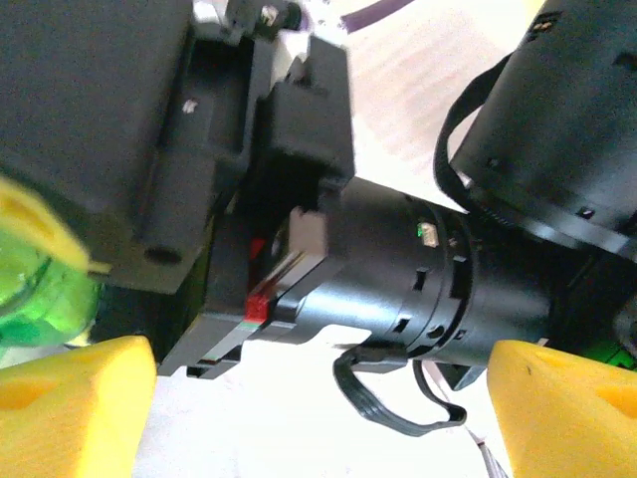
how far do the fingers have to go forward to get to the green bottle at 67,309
1.0 cm.
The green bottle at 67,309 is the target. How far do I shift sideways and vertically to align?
6.7 cm left, then 0.6 cm up.
